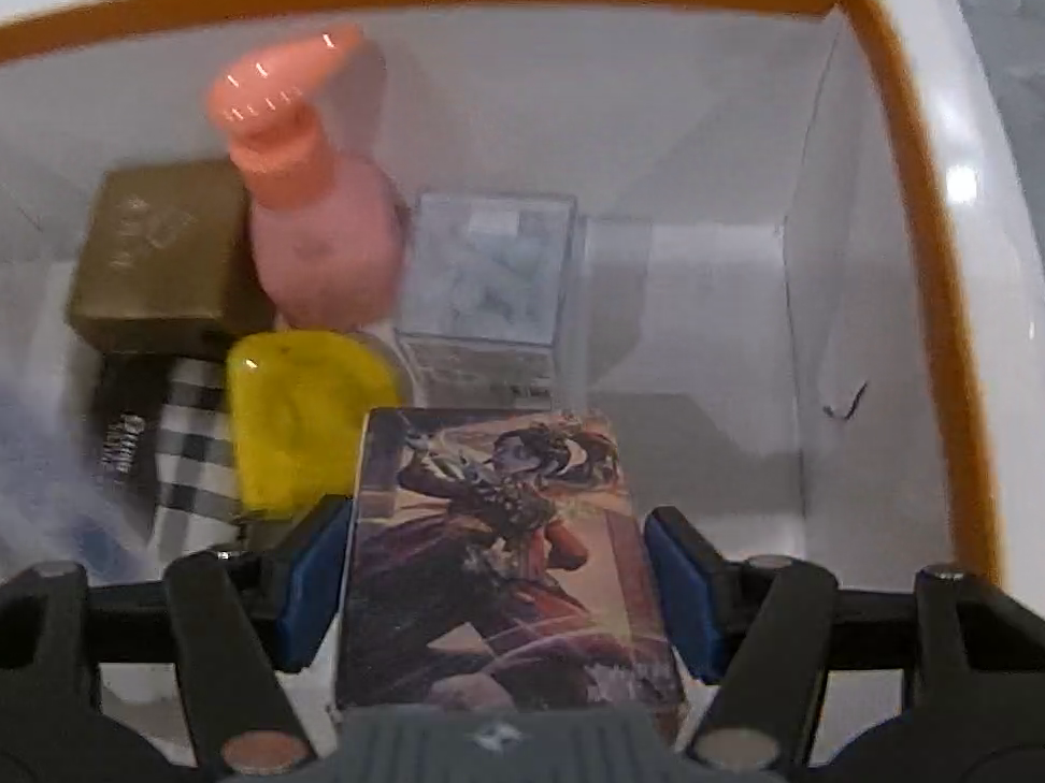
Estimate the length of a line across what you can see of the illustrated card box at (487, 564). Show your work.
True size: about 4.9 cm
Opposite edges: (352, 554), (651, 578)
Size in the image = sqrt((651 - 352)^2 + (578 - 554)^2) = 300 px
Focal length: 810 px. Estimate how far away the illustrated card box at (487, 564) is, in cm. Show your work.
Depth = focal length * true size / size in the image = 810 * 4.9 / 300 = 13.2 cm
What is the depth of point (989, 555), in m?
0.107
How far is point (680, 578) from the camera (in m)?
0.115
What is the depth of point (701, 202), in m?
0.257
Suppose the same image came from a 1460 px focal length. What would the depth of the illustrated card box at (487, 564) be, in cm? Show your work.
Depth = focal length * true size / size in the image = 1460 * 4.9 / 300 = 23.8 cm
